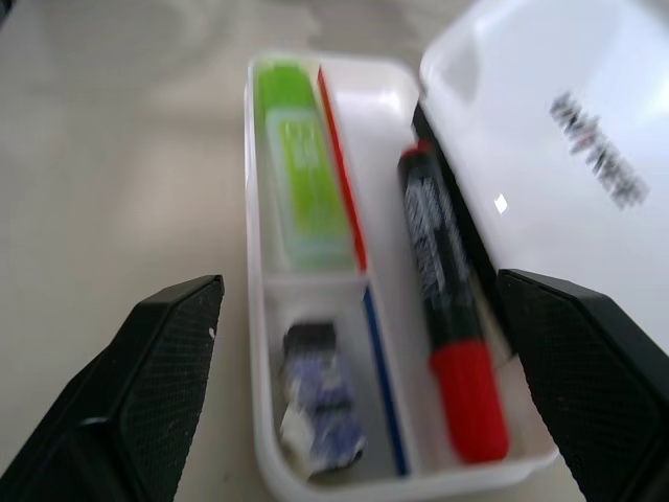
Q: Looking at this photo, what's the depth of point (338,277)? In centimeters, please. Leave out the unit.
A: 15.3
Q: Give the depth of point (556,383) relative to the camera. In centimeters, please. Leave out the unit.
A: 7.7
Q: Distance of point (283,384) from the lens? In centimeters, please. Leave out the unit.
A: 12.8
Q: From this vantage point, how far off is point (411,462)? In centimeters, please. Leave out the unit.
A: 12.1
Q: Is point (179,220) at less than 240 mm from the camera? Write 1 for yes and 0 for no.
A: 1
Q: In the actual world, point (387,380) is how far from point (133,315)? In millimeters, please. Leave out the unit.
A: 89
